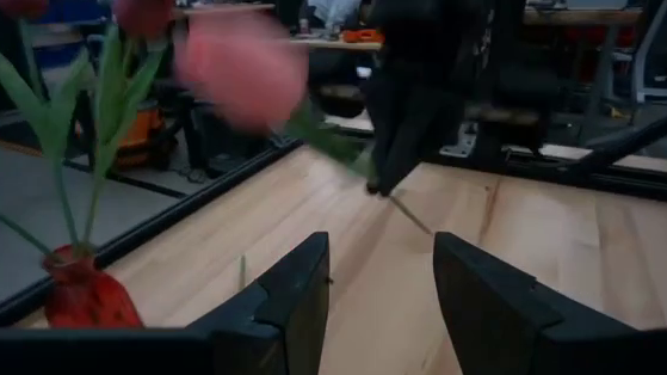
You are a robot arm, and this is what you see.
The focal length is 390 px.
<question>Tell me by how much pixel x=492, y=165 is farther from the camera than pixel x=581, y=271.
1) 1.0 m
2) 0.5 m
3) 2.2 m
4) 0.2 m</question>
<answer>4) 0.2 m</answer>
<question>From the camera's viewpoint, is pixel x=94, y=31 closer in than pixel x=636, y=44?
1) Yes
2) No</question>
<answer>2) No</answer>
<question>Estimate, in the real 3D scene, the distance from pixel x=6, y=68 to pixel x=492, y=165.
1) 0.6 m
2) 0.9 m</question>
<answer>1) 0.6 m</answer>
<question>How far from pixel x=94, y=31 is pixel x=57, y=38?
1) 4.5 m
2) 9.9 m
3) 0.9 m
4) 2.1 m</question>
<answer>3) 0.9 m</answer>
